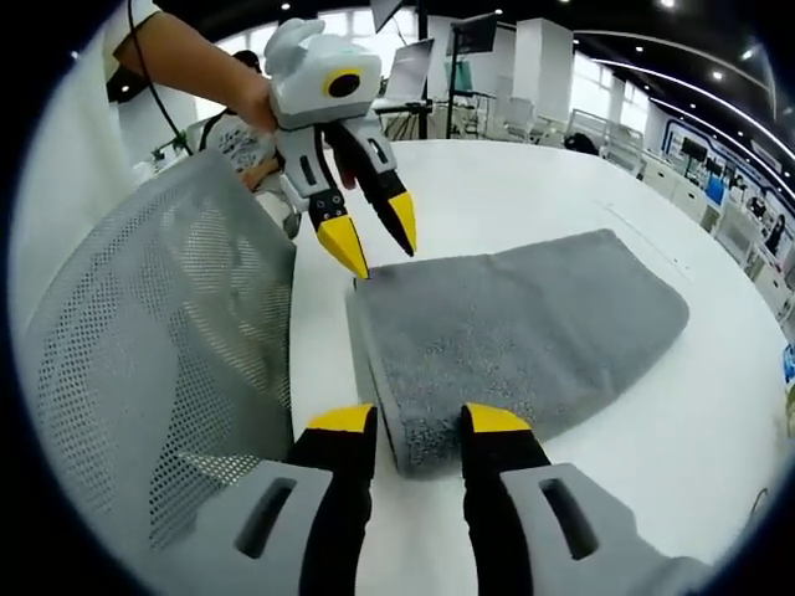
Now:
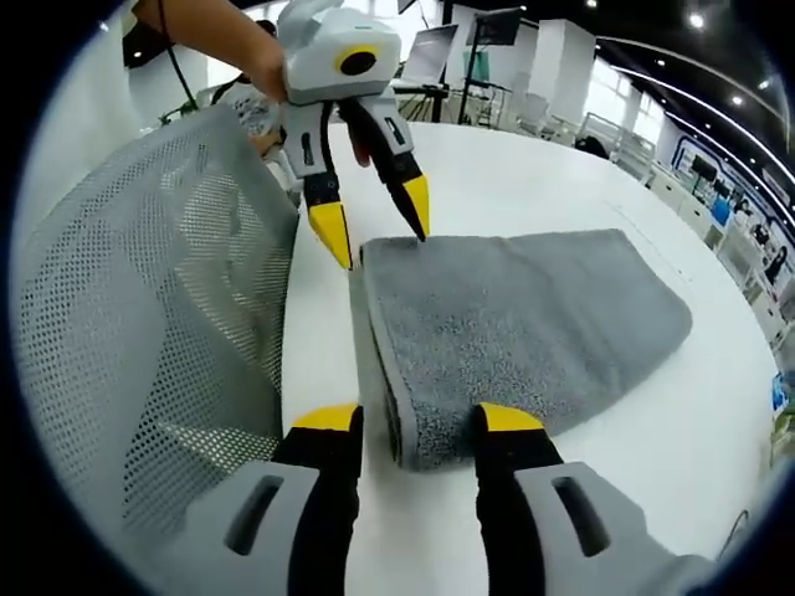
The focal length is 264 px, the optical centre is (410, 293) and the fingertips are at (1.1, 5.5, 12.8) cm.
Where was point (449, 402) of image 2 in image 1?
[441, 412]
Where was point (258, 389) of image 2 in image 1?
[271, 418]
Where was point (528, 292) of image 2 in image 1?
[515, 306]
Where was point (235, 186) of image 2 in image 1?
[231, 222]
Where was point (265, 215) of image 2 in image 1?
[262, 248]
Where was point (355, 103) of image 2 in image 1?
[340, 127]
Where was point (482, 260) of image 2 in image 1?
[469, 279]
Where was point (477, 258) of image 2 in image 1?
[464, 279]
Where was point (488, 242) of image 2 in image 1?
[475, 261]
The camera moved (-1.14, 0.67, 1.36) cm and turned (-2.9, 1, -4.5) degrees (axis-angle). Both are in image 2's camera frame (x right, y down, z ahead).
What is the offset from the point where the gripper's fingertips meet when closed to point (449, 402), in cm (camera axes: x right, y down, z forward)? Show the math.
In image 1: (441, 412)
Lens distortion: too large to triangulate
Depth ≈ 12.8 cm
Right of the camera ≈ 2.0 cm
Down from the camera ≈ 5.7 cm
From the fingertips = (right, down, depth) − fingertips = (2.0, 5.7, 12.8) − (1.1, 5.5, 12.8) = (0.9, 0.2, 0.0) cm
Between the fingers? yes
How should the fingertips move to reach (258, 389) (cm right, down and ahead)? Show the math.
In image 1: (271, 418)
Lens distortion: too large to triangulate
Depth ≈ 14.0 cm
Right of the camera ≈ -9.7 cm
Down from the camera ≈ 6.2 cm
From the fingertips = (right, down, depth) − fingertips = (-9.7, 6.2, 14.0) − (1.1, 5.5, 12.8) = (-10.8, 0.7, 1.2) cm
Between the fingers? no
